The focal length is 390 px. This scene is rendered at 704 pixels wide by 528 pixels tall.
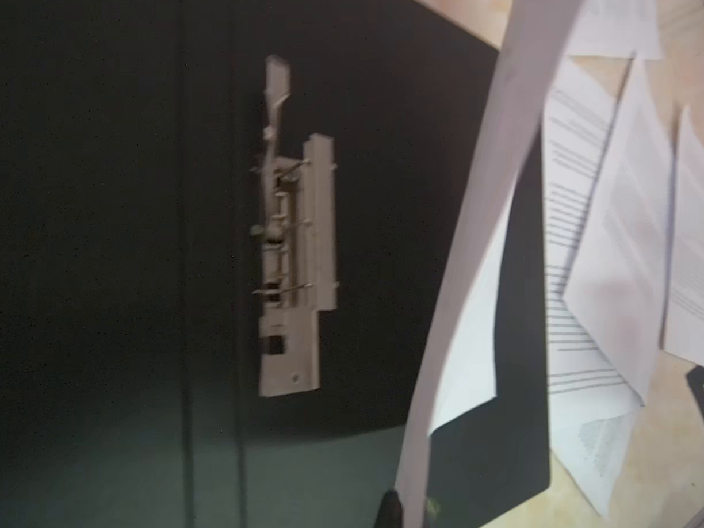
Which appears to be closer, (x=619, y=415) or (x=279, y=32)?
(x=279, y=32)

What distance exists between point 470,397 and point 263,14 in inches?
8.69

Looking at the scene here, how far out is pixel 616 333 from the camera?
0.346 metres

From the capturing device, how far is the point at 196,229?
16.4 cm

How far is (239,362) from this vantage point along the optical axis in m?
0.168

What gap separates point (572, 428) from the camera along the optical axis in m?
0.297

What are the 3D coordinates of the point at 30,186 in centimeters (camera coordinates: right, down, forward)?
(-10.1, -2.2, 14.0)

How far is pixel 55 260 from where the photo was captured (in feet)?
0.465

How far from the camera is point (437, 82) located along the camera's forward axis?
0.238 meters

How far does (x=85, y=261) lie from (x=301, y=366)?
8.7 cm

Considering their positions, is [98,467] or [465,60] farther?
[465,60]

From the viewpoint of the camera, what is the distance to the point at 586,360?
1.035ft

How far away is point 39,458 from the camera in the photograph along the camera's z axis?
13.5 cm

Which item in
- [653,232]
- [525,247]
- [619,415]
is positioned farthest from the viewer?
[653,232]

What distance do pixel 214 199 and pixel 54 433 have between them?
0.304ft

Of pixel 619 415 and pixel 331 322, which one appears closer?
pixel 331 322

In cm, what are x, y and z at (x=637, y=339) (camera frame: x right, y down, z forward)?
(30.6, 7.6, 37.1)

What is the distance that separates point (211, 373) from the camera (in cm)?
16.2

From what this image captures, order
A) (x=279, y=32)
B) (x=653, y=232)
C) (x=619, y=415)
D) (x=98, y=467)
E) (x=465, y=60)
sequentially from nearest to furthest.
(x=98, y=467) → (x=279, y=32) → (x=465, y=60) → (x=619, y=415) → (x=653, y=232)

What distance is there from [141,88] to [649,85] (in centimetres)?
51.4

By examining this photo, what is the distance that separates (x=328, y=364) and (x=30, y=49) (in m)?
0.149

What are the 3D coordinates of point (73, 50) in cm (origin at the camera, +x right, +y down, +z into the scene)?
(-9.2, -6.7, 15.0)

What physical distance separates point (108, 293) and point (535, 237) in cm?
26.4
